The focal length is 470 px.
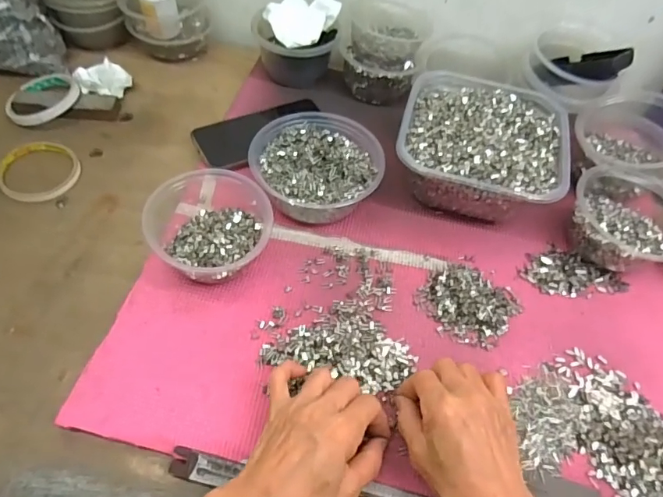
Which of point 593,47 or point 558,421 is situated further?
point 593,47

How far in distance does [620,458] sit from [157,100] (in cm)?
63.4

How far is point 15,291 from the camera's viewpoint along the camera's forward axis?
0.436m

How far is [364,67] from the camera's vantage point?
588 mm

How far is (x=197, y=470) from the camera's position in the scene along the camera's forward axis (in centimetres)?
35.4

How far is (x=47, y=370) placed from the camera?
397 mm

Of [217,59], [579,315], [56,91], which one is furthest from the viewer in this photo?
[217,59]

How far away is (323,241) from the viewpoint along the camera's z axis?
1.590ft

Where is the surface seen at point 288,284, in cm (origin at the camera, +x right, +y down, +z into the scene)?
(-4.2, 3.5, 45.3)

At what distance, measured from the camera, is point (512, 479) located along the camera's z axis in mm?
306

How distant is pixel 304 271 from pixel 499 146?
238mm

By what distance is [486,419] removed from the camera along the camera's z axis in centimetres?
31.7

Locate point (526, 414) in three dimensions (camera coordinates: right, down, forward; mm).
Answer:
(164, 140, 393)

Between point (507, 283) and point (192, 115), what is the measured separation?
433mm

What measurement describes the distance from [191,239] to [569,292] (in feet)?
1.233

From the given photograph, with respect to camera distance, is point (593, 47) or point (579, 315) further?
point (593, 47)

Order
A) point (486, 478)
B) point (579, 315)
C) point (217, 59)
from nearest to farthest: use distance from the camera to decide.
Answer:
point (486, 478) < point (579, 315) < point (217, 59)

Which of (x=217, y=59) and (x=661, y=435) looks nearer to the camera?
(x=661, y=435)

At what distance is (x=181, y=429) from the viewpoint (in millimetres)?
371

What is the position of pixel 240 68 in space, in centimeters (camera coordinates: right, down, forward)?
(-13.0, -25.8, 66.7)

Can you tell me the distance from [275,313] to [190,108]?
0.328 metres

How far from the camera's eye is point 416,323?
44.1 centimetres

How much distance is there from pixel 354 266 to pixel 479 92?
0.256 m
